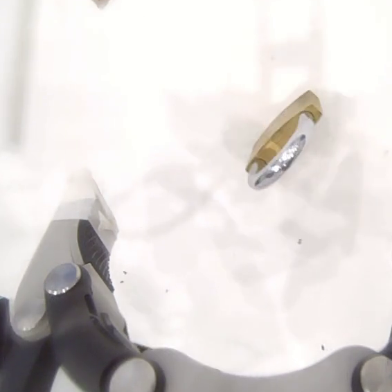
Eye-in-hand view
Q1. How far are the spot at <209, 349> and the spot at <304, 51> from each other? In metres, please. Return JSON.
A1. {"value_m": 0.229}

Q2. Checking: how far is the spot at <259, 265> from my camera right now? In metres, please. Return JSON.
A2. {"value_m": 0.223}

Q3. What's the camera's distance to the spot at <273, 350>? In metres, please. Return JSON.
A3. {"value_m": 0.256}

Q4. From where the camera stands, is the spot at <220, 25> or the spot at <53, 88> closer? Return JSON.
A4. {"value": "spot at <220, 25>"}

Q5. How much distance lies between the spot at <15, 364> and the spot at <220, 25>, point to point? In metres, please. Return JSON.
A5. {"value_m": 0.152}

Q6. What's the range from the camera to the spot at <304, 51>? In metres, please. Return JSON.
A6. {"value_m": 0.153}

